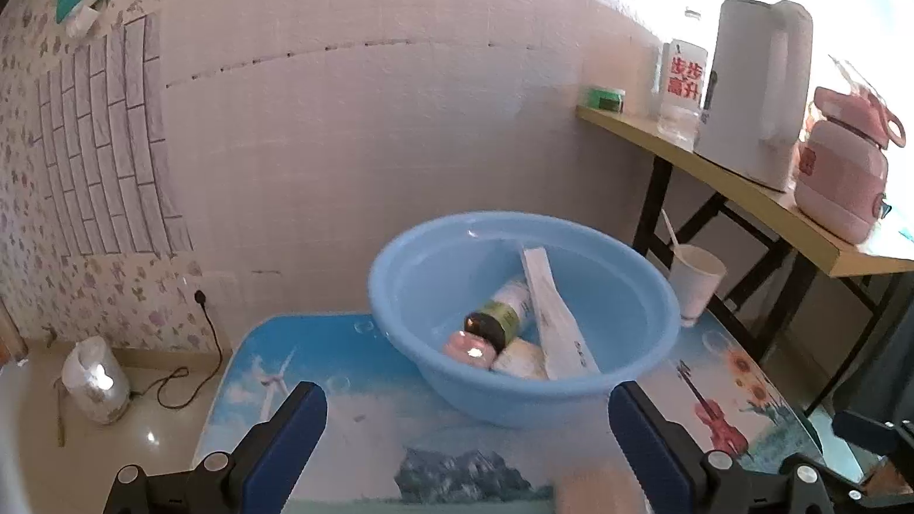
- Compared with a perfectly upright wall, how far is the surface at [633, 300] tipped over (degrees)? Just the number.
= 21
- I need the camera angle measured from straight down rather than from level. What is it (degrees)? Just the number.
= 61
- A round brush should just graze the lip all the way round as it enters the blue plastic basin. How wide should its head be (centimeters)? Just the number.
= 24
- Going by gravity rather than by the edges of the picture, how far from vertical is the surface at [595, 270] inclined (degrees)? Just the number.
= 24
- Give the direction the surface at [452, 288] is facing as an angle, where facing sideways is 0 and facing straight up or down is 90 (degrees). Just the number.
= 27
